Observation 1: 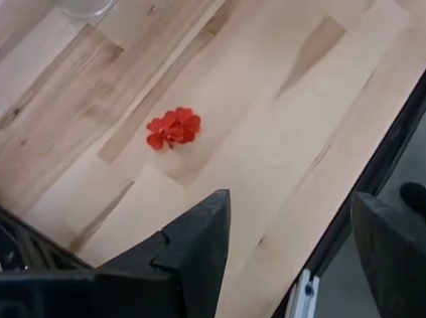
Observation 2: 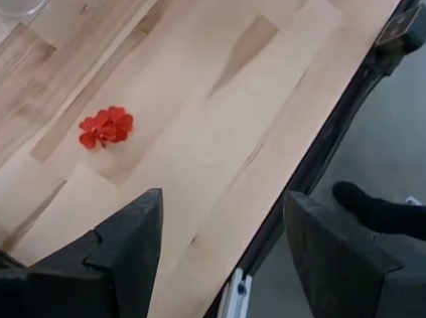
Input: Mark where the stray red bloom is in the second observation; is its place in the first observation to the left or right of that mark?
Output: right
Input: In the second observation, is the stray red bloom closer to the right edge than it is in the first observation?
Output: no
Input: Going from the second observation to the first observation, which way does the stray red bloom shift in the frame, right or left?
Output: right
